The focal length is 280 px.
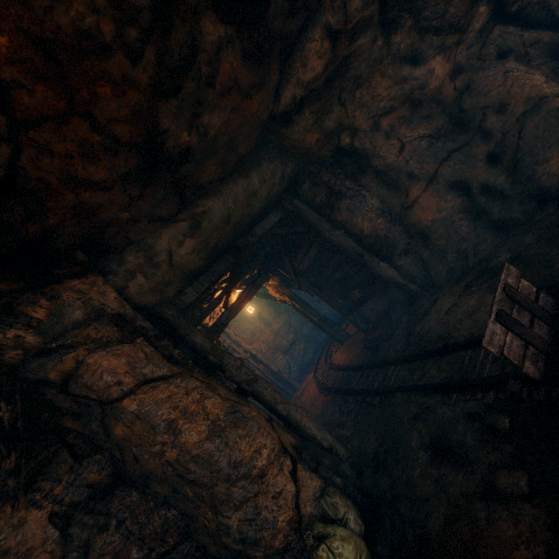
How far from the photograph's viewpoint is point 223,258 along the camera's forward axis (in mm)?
6246

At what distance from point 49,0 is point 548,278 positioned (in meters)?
5.57

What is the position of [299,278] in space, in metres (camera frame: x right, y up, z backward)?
(0.65, 0.04, -9.30)

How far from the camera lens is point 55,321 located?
373cm

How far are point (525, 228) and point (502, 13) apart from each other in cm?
429

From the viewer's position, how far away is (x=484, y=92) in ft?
17.9

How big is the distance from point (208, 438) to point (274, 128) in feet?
19.3

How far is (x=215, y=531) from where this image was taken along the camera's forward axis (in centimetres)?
349

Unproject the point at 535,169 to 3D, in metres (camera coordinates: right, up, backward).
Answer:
(4.39, 1.88, -4.79)

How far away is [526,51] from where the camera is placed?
17.6 feet

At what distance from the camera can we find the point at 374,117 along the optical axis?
6.23 metres

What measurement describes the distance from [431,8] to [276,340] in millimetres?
12891

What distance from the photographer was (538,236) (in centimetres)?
438

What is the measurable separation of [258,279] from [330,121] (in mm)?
4898

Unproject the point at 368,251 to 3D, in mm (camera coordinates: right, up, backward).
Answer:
(2334, 747, -7359)

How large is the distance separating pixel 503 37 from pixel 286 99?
440 cm

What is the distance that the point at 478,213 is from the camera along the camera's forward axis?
19.8 feet

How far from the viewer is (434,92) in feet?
19.7

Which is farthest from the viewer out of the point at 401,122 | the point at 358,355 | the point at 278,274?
the point at 278,274

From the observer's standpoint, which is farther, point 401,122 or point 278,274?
point 278,274

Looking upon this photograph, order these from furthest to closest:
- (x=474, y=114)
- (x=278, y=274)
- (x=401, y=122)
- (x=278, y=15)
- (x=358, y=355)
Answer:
(x=278, y=274) → (x=358, y=355) → (x=401, y=122) → (x=474, y=114) → (x=278, y=15)

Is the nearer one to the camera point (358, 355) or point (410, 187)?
point (410, 187)

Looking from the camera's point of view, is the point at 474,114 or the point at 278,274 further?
the point at 278,274
